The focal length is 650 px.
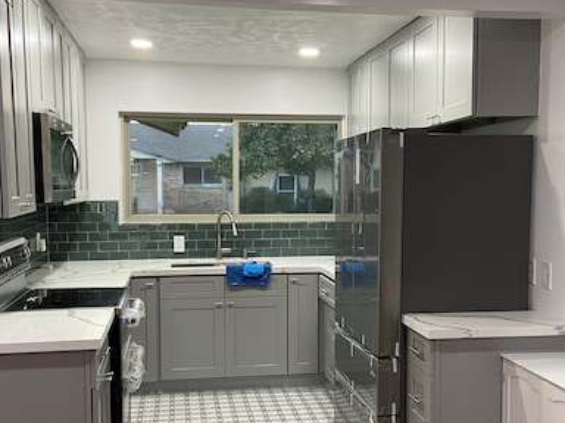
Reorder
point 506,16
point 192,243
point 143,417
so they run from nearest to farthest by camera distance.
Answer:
point 506,16, point 143,417, point 192,243

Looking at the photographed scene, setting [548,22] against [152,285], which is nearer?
[548,22]

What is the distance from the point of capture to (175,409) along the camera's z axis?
14.3 ft

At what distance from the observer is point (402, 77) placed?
13.0 feet

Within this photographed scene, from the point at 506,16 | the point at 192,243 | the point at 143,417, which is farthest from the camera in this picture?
the point at 192,243

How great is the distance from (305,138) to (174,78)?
1178mm

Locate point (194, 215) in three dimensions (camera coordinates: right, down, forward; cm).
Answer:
(-71, 3, 529)

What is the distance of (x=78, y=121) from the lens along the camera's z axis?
15.1 feet

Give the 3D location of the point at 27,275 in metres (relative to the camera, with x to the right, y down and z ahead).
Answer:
(-1.63, 0.41, 4.15)

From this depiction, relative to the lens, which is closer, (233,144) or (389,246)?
(389,246)

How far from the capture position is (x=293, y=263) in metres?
4.97

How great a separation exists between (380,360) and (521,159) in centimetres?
115

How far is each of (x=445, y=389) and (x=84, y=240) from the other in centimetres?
328

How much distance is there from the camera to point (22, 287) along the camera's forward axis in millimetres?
3639

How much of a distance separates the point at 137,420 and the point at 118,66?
267 cm

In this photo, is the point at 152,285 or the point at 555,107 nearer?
the point at 555,107

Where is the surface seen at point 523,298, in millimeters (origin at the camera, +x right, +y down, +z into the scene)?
(1156, 421, 3065)

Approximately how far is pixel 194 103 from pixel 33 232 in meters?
1.62

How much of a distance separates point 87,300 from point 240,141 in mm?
2453

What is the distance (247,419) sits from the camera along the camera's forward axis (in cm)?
417

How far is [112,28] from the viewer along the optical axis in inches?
160

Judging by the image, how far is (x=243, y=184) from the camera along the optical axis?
5.40 metres

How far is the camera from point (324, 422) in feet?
13.5
